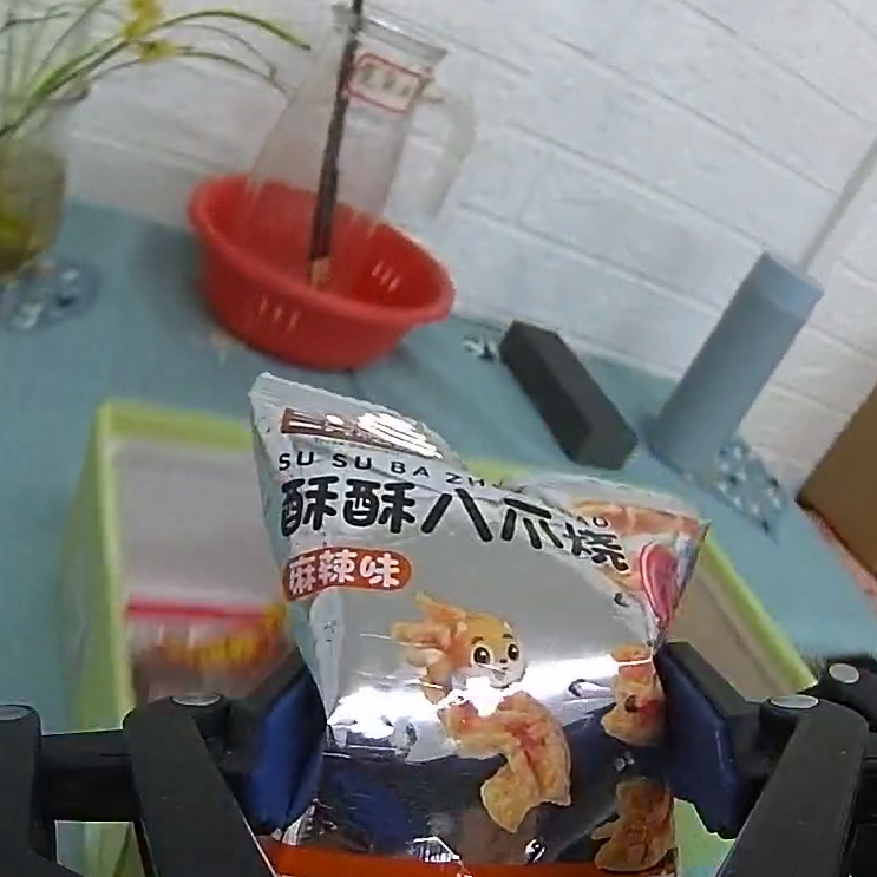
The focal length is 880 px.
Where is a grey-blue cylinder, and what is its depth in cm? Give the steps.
Position in the image: (772, 302)
Edge pixels: (670, 463), (795, 270)
Size in the image = √((795 - 670)² + (463 - 270)²) = 230 px
Physical size ≈ 18.4 cm
Depth = focal length · physical size / size in the image = 880 · 18.4 / 230 = 70.4 cm
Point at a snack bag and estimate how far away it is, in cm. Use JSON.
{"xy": [477, 633], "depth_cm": 13.1}
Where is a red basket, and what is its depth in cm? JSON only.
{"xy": [287, 319], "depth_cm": 51.7}
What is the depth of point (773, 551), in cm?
66.6
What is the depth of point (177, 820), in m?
0.073
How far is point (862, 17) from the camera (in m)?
0.673
